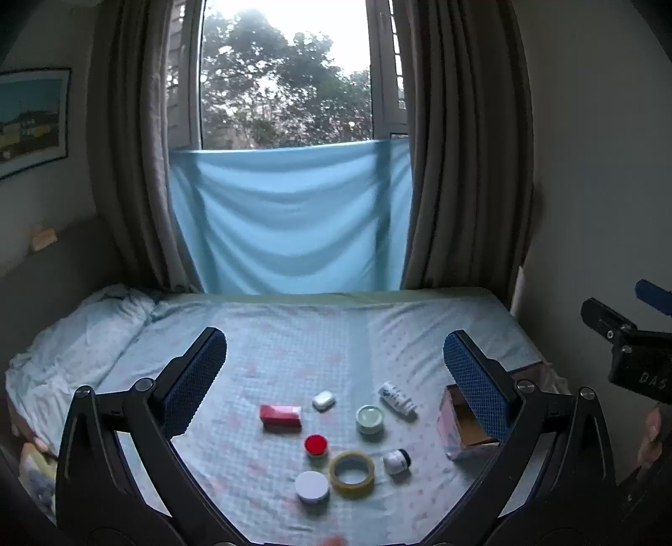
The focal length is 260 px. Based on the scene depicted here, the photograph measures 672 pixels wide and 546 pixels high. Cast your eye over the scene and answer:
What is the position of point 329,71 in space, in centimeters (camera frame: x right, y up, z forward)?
(-3.4, 86.8, 97.6)

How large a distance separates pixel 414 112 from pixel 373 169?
33.1cm

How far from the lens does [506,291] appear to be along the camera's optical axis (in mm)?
1015

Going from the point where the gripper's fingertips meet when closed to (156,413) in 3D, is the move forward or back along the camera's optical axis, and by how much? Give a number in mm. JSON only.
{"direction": "back", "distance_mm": 73}

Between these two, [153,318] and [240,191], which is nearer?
[153,318]

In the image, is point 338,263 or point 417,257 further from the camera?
point 338,263

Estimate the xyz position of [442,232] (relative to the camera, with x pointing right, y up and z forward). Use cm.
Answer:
(42.7, 10.6, 99.1)

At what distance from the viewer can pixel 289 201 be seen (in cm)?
116.4

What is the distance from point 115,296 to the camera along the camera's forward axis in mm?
886

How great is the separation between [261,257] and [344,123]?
760 mm

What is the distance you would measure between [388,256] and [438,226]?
1.102 feet

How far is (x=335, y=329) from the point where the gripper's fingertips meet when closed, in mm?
772

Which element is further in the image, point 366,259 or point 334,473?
point 366,259

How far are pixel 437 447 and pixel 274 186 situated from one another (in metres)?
1.156

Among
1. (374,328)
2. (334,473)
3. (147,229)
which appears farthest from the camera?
(147,229)

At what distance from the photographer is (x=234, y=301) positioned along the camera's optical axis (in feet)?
3.419

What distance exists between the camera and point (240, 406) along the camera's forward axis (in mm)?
583

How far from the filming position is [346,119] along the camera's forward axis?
3.504 feet

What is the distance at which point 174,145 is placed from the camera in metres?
1.047

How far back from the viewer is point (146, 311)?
868 mm

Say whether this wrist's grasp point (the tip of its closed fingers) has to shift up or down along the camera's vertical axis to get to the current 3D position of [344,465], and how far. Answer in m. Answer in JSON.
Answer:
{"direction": "down", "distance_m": 0.423}

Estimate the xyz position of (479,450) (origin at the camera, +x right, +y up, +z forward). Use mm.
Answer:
(304, -412, 377)

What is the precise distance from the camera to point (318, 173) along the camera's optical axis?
3.675ft

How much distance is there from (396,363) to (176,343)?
30.58 inches

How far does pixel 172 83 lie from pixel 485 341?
1816 mm

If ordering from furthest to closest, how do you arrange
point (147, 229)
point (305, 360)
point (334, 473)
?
point (147, 229), point (305, 360), point (334, 473)

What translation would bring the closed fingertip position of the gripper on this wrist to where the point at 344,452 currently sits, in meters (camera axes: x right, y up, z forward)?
(0.015, -0.382, 0.315)
